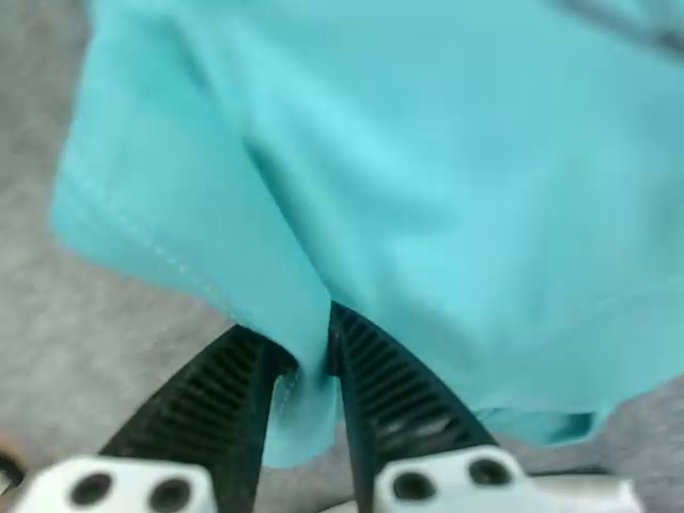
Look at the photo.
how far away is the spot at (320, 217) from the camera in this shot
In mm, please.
144mm
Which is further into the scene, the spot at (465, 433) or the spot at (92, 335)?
the spot at (92, 335)
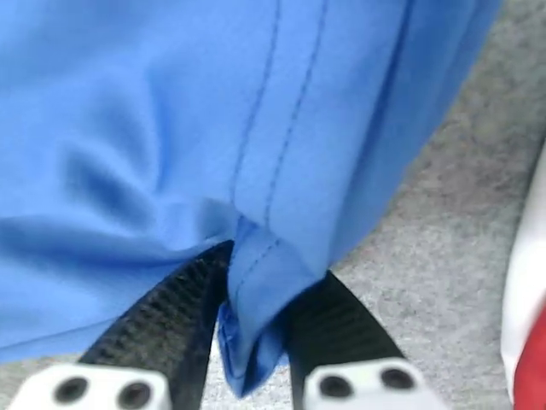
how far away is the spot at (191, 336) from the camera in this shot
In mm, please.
90mm
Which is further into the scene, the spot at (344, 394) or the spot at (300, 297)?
the spot at (300, 297)
